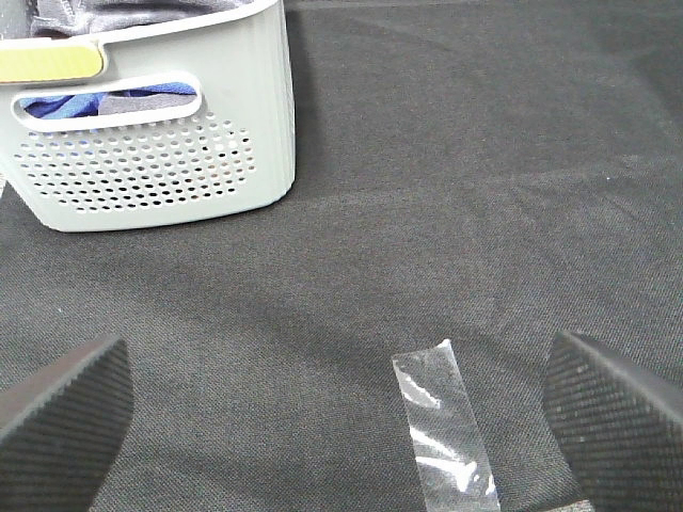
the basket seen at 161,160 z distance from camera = 40.2cm
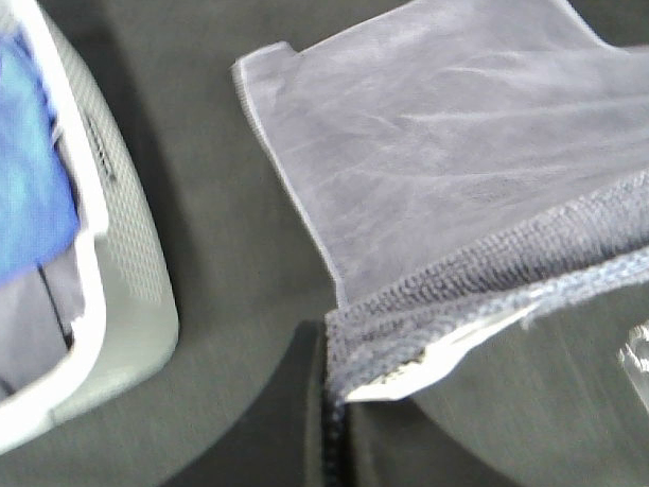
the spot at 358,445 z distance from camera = 7.4cm
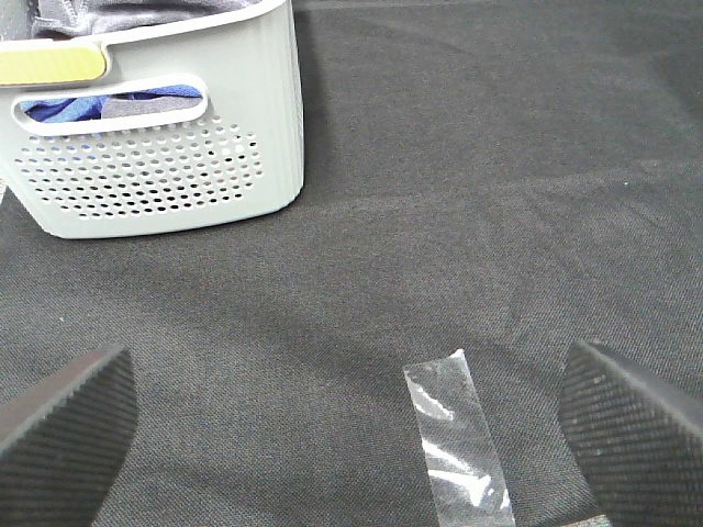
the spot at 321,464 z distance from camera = 34.3cm
